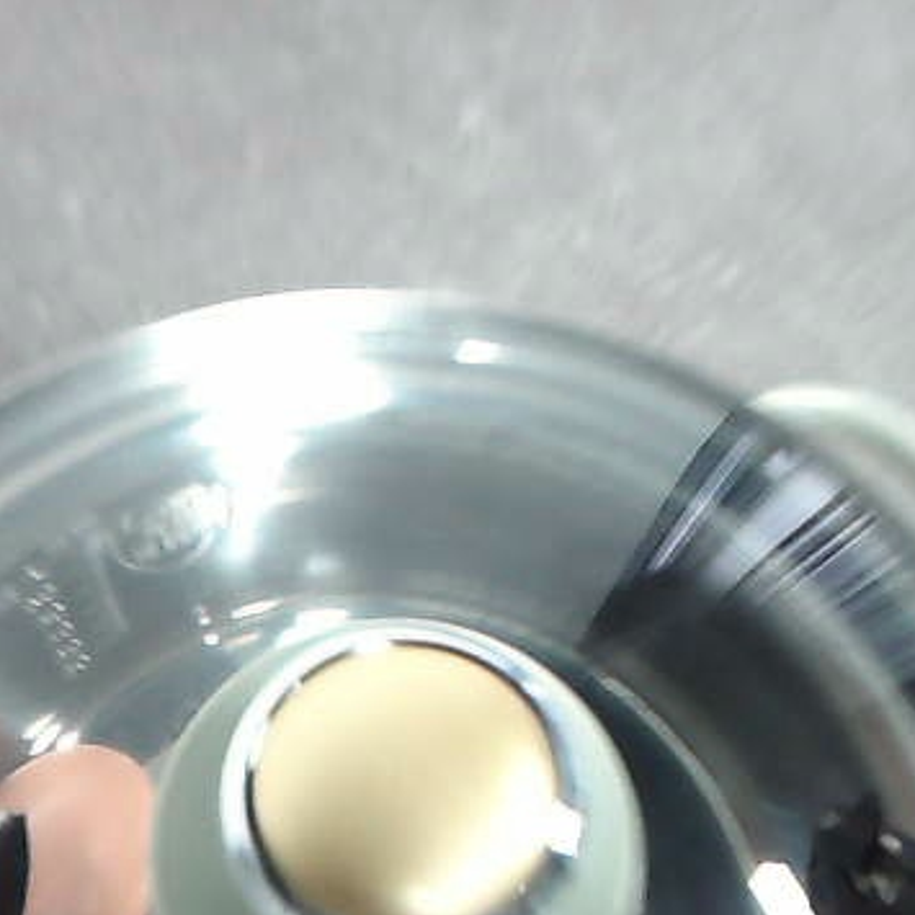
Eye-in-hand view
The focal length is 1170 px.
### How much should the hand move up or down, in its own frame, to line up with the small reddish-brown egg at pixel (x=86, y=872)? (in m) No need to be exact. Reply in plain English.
Just 0.08 m down.

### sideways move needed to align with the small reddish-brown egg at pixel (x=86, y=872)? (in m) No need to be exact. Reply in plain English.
Looks like 0.08 m to the left.

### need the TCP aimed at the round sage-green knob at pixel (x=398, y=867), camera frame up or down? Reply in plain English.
Down in the wrist-cam view.

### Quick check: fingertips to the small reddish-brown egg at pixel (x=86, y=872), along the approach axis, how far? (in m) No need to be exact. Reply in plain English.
Looks like 0.11 m.

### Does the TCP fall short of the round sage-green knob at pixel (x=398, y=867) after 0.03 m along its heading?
No.

